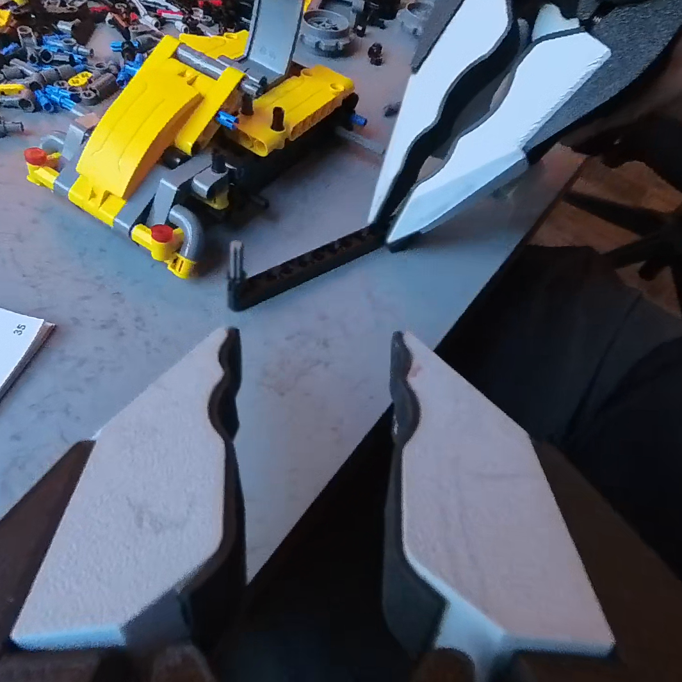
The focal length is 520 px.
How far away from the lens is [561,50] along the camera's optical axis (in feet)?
0.666

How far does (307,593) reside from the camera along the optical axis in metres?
0.148

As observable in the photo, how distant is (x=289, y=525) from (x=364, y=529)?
0.027 m

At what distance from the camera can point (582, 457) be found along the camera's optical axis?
0.828 ft

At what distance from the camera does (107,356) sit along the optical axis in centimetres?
17.9

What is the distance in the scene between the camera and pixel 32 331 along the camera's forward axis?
17.4 centimetres

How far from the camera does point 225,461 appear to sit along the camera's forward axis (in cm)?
8.7

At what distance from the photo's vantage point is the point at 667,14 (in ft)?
0.614

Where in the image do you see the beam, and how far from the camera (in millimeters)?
(305, 267), 215 millimeters

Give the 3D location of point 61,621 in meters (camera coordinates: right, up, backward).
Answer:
(-0.035, -0.035, -0.060)

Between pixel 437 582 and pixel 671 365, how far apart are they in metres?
0.279

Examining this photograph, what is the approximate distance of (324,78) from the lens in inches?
10.25

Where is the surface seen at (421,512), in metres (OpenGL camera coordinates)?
(0.012, -0.027, -0.078)
